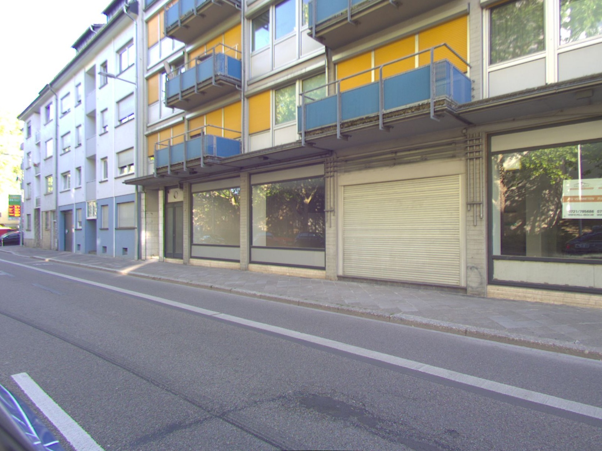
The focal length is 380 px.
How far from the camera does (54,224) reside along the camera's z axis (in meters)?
31.5

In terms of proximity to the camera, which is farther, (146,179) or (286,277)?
(146,179)

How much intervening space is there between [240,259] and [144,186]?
8.36m

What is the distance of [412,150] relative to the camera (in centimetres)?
884

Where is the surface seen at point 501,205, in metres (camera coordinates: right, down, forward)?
(4.39, -0.42, 8.00)

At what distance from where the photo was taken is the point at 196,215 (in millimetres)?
16252

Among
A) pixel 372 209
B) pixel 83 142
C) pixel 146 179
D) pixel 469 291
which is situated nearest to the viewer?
pixel 469 291

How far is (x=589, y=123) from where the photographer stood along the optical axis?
253 inches

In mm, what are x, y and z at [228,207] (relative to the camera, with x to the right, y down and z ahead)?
(-3300, -821, 17388)

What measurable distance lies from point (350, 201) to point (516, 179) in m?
5.87

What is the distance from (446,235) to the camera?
830 cm

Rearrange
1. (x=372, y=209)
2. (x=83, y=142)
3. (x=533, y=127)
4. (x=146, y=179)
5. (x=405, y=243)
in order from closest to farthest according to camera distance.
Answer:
(x=533, y=127), (x=405, y=243), (x=372, y=209), (x=146, y=179), (x=83, y=142)

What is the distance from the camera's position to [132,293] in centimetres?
985

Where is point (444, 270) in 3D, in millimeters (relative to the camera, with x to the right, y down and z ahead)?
(3241, 995, 8318)

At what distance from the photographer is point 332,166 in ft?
34.2

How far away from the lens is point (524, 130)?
7.22m

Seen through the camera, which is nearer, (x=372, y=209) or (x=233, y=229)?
(x=372, y=209)

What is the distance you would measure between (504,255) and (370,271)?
10.8ft

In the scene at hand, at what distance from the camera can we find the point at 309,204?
21295mm

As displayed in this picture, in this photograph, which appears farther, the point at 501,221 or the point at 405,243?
the point at 405,243

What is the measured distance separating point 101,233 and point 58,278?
10.1 m

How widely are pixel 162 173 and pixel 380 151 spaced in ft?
29.7

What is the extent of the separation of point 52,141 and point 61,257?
11.9 meters
